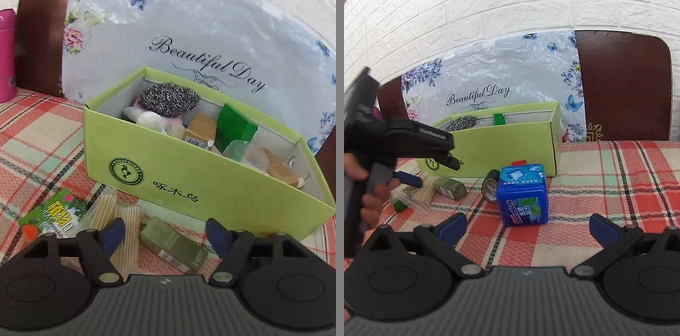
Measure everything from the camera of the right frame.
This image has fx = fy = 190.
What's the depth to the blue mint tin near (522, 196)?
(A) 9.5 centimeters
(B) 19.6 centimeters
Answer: B
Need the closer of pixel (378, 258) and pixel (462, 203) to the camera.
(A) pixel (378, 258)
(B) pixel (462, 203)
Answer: A
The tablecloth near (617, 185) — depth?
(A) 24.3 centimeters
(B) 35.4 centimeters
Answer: A
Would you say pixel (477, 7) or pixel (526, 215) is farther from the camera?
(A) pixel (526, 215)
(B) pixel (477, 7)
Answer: B
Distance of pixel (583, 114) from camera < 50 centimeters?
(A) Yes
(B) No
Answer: A
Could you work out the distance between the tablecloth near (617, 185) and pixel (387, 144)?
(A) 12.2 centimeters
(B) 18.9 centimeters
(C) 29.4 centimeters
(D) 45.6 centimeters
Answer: C
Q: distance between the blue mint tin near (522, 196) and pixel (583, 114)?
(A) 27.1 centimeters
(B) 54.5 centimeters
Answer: A
